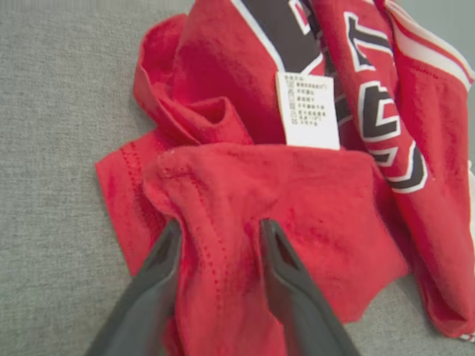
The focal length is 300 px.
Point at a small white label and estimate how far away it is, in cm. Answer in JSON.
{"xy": [305, 91], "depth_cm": 12.2}
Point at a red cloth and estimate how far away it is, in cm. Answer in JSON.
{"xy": [209, 173], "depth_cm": 10.5}
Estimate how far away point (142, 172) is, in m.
0.114
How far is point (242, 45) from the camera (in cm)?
11.7
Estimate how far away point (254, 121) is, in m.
0.124
